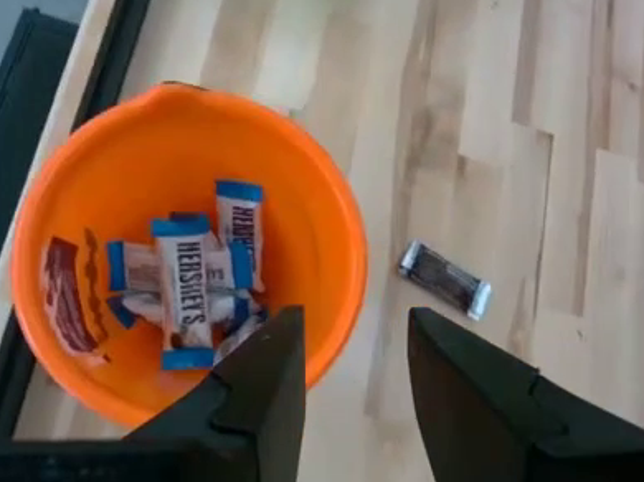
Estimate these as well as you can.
If the picture were mirrored horizontally, on which side of the brown bar would the blue-and-white bars show up, right or left?
(A) right (B) left
(A)
With the photo rotated by two full turns, is the brown bar to the left or right of the blue-and-white bars?
(A) right (B) left
(A)
